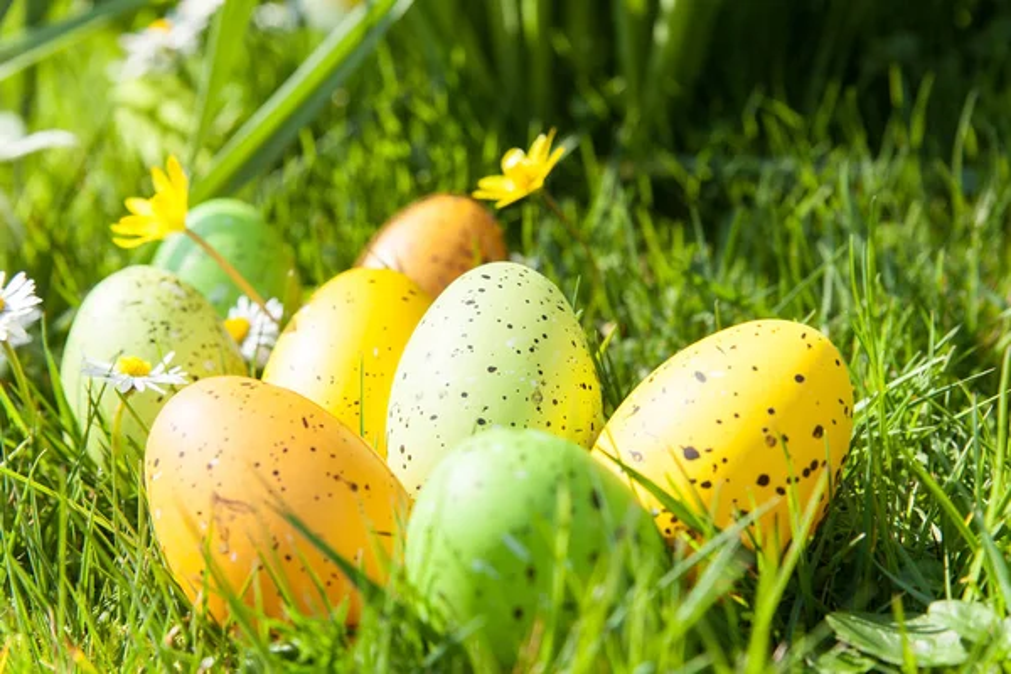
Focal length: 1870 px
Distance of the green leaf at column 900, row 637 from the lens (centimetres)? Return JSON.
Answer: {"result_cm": 33.2}
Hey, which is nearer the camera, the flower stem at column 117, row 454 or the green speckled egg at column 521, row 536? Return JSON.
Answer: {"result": "green speckled egg"}
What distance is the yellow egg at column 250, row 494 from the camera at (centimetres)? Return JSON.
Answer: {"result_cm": 33.8}
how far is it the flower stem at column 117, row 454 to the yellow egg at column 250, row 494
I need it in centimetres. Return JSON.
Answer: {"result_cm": 6.7}
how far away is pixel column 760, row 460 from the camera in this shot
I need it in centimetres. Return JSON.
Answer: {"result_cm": 34.2}
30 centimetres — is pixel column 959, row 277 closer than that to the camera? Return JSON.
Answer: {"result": false}
